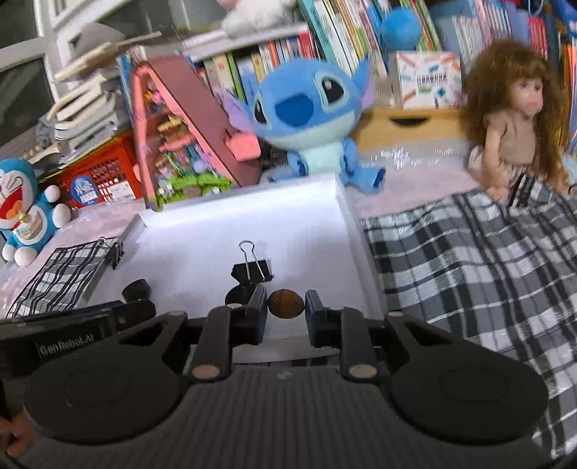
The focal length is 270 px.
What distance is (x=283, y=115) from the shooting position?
303mm

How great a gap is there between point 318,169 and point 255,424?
33.4cm

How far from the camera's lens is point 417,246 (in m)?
0.243

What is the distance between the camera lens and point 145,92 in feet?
0.970

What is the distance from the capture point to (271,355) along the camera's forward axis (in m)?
0.187

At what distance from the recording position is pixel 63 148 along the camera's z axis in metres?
0.407

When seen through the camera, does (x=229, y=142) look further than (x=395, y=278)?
Yes

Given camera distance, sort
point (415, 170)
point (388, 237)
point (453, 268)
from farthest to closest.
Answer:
1. point (415, 170)
2. point (388, 237)
3. point (453, 268)

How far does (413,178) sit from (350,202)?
0.470ft

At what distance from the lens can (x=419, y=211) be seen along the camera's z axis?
0.935 feet

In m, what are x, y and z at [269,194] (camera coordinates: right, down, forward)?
(-0.021, -0.047, 0.348)

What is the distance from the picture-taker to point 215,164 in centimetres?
35.5

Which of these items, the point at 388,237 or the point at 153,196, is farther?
the point at 153,196

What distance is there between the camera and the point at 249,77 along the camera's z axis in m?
0.427

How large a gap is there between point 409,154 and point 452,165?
75mm

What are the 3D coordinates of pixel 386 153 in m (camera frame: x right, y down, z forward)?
(0.163, -0.124, 0.401)

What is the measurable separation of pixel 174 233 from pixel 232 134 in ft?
0.567

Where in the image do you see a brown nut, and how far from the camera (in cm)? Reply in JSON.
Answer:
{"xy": [285, 303], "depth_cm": 15.1}
